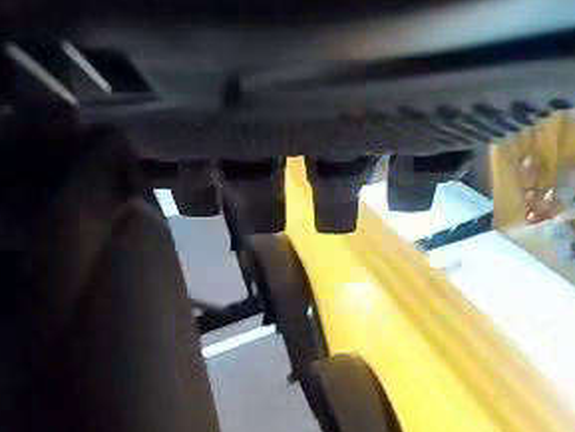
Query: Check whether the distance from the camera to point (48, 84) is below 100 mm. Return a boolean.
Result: True
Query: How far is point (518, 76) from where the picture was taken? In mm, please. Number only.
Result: 69
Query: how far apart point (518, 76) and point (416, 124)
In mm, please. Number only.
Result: 13
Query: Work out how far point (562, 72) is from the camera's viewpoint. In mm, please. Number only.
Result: 69
